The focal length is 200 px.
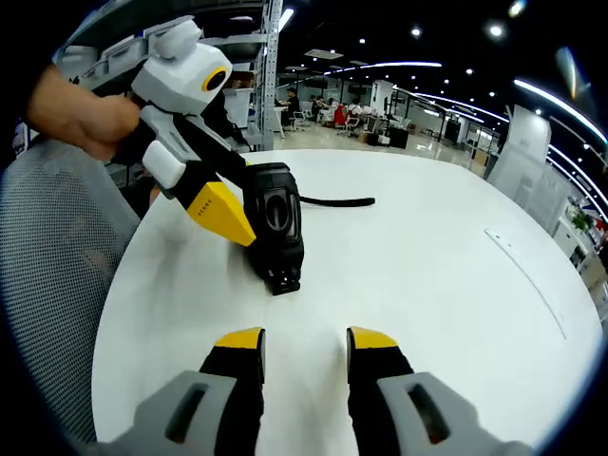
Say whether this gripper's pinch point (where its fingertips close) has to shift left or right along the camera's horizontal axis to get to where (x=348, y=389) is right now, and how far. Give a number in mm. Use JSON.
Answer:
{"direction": "right", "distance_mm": 22}

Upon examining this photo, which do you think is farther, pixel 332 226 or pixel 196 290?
pixel 332 226

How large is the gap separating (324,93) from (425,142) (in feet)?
10.87

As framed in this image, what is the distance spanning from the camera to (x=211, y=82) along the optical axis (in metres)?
0.12

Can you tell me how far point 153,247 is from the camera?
191 millimetres

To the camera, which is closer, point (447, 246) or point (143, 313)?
point (143, 313)

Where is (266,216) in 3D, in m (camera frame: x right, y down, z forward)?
(-0.030, -0.013, 0.143)

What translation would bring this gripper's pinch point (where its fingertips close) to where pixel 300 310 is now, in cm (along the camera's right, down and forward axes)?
(-1.0, -0.1, 2.7)

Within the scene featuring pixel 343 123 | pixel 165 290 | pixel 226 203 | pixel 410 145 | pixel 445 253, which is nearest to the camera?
pixel 226 203

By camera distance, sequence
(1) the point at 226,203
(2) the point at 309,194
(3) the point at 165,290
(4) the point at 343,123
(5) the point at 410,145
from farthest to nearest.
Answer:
(4) the point at 343,123, (5) the point at 410,145, (2) the point at 309,194, (3) the point at 165,290, (1) the point at 226,203

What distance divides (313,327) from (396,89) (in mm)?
6775

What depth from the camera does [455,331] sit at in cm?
13.2

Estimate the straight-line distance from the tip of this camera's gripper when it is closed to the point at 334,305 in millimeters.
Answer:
37

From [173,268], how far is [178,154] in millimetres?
124

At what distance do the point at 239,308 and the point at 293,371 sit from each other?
6.6 cm

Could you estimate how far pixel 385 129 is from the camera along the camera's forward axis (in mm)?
4113

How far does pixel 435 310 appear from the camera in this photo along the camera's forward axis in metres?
0.15

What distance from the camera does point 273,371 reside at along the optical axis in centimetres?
11.0

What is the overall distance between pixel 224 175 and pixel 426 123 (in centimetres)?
667.0

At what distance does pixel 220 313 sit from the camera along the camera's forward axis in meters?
0.14

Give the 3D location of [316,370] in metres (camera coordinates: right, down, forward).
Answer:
(0.006, 0.092, 0.114)

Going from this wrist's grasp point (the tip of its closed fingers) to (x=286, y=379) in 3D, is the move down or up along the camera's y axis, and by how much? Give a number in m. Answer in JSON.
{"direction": "down", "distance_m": 0.034}

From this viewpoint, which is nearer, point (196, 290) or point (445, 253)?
point (196, 290)

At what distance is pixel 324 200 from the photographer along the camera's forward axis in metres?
0.28

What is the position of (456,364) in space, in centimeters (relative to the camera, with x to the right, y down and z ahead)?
(12.3, 10.8, 10.6)

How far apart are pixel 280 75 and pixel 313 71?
1.01m

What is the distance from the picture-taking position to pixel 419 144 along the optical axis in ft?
14.08
